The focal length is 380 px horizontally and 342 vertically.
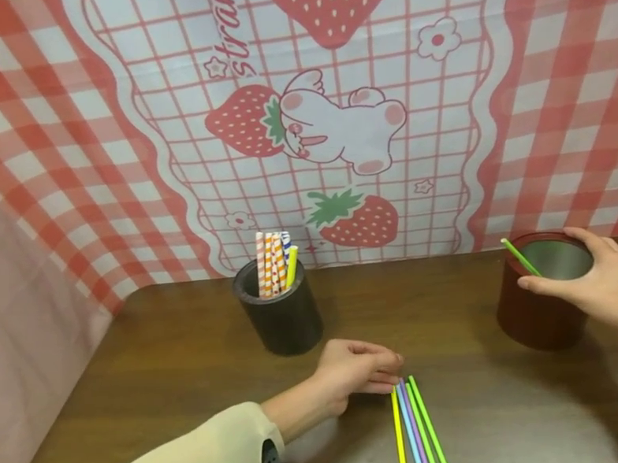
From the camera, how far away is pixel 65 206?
23.75 inches

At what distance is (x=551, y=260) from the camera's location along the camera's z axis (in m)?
0.477

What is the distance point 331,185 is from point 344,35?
0.734ft

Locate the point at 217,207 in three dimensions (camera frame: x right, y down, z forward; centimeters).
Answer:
(-14.6, -4.3, 60.7)

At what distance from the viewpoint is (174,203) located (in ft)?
1.984

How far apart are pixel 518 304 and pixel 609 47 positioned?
1.150 ft

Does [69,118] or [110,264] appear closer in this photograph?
[69,118]

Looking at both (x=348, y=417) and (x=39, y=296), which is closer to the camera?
(x=348, y=417)

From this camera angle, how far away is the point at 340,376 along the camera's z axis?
41.4cm

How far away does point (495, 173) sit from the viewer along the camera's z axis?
54.6cm

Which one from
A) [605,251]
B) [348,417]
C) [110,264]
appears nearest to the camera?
[605,251]

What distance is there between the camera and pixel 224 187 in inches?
22.57

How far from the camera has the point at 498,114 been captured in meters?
0.477

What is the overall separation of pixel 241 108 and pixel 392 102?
18.7 cm

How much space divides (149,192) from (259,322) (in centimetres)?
27.8

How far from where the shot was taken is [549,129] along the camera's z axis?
0.499 meters

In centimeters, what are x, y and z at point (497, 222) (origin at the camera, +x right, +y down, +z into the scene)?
(30.2, -1.7, 62.1)

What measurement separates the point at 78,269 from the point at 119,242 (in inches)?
3.18

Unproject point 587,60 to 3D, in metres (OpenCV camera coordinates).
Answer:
(0.318, -0.217, 0.437)

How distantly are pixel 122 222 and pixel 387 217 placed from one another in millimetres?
446

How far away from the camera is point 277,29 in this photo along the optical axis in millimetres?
395

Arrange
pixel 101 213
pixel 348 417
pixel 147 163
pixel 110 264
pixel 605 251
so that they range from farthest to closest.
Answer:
pixel 110 264 → pixel 101 213 → pixel 147 163 → pixel 348 417 → pixel 605 251

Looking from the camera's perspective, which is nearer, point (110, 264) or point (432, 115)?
point (432, 115)
